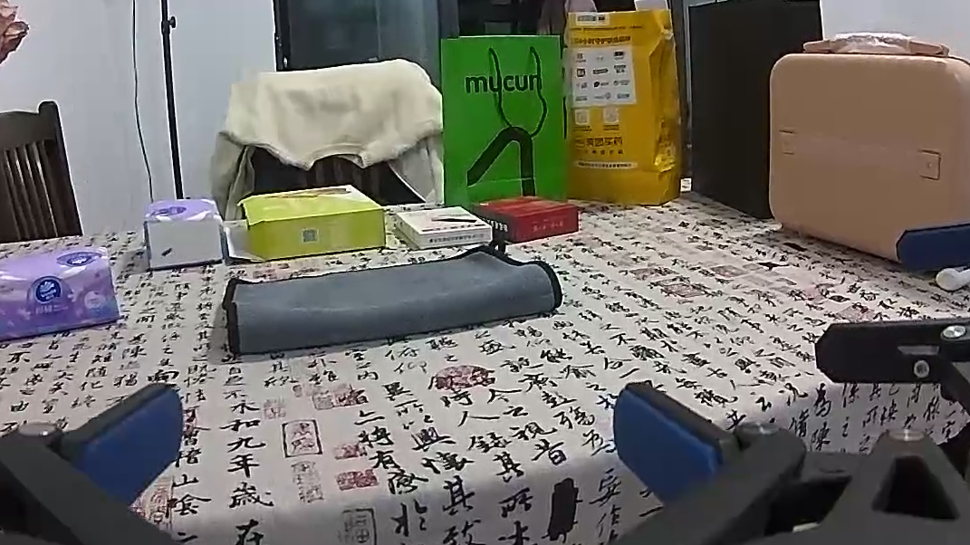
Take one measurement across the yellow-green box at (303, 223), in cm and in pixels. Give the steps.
True size ≈ 17.7 cm
Endpoints: (244, 229), (384, 215)
Size in the image = sqrt((384 - 244)^2 + (229 - 215)^2) = 141 px
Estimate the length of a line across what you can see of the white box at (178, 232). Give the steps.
True size ≈ 9.8 cm
Endpoints: (144, 237), (221, 228)
Size in the image = sqrt((221 - 144)^2 + (237 - 228)^2) = 78 px
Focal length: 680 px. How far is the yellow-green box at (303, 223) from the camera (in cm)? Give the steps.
Distance = focal length * true size / size in the image = 680 * 17.7 / 141 = 85.4 cm
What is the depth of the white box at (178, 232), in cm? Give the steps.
Distance = focal length * true size / size in the image = 680 * 9.8 / 78 = 85.4 cm
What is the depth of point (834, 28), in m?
2.78
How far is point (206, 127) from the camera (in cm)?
221.9
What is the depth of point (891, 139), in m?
0.60
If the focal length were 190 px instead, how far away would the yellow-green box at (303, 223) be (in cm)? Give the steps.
Distance = focal length * true size / size in the image = 190 * 17.7 / 141 = 23.9 cm
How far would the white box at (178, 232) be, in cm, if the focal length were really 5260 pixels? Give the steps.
Distance = focal length * true size / size in the image = 5260 * 9.8 / 78 = 660.9 cm
